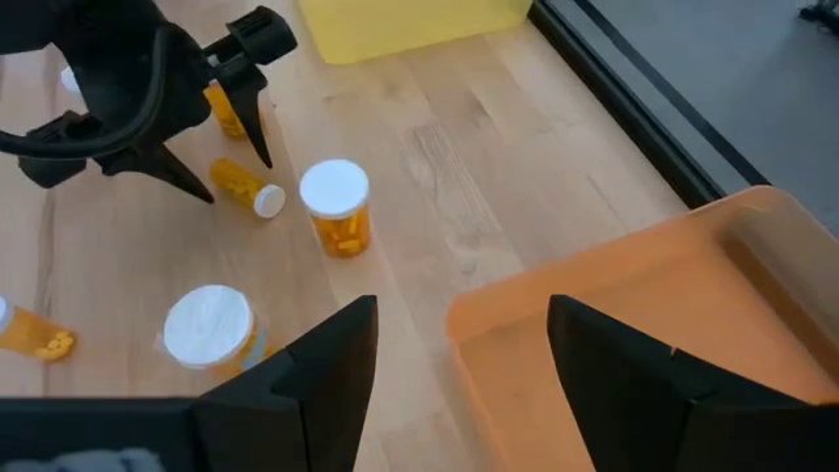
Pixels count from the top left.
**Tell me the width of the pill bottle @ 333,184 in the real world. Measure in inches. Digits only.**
1.5

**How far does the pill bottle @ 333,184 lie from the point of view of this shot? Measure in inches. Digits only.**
10.8

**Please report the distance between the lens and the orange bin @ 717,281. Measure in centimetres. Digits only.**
31.8

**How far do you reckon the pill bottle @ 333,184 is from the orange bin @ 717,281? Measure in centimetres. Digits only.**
29.1

